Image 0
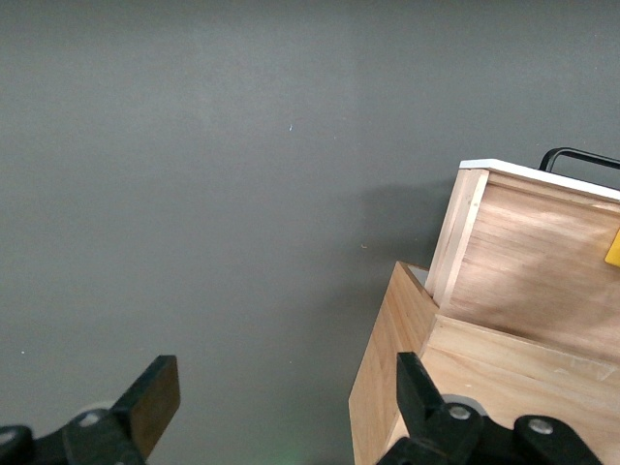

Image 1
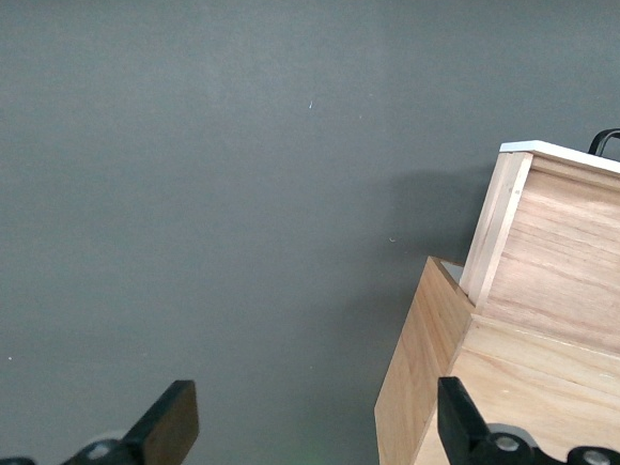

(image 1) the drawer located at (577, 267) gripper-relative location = right: 10.4 inches, up: 0.7 inches, forward: 11.4 inches
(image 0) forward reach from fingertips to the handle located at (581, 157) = 9.6 inches
